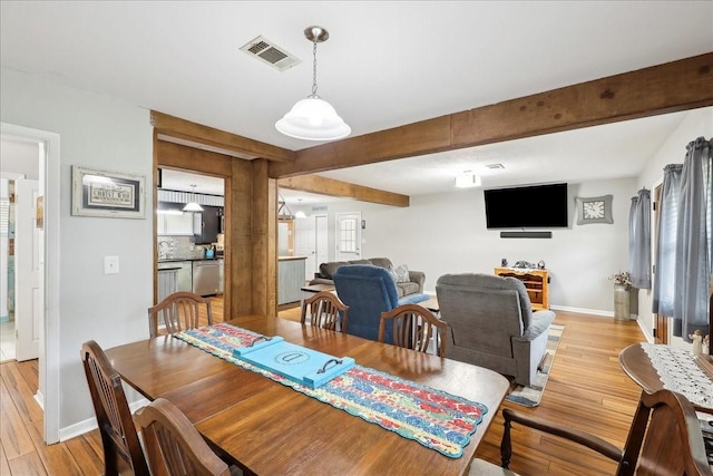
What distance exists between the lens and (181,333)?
6.72 feet

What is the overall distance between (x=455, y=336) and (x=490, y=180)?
376 cm

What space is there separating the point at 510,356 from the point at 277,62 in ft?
9.66

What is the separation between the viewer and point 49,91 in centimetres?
213

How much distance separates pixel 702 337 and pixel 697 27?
6.08ft

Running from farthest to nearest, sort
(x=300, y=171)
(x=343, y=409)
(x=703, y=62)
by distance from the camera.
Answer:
(x=300, y=171) > (x=703, y=62) > (x=343, y=409)

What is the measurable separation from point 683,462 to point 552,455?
5.62ft

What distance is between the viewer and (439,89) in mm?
2246

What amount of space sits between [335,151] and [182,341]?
2316 millimetres

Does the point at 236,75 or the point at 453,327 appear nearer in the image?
the point at 236,75

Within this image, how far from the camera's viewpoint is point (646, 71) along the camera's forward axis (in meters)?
1.97

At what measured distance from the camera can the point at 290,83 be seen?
7.06 feet

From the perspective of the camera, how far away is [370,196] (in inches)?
268

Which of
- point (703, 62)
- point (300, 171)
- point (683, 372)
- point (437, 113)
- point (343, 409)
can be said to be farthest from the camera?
point (300, 171)

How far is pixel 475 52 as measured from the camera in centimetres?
179

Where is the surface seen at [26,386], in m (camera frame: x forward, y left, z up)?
(2.90, 2.97, -1.33)

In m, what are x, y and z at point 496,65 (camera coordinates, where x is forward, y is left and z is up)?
(1.93, -0.83, 1.03)

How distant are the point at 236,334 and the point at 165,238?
689 cm

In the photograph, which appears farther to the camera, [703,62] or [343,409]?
[703,62]

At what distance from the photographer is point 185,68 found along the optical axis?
1.98 meters

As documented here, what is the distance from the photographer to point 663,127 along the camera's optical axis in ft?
10.1

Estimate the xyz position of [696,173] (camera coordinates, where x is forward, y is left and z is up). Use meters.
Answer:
(2.09, -2.20, 0.42)
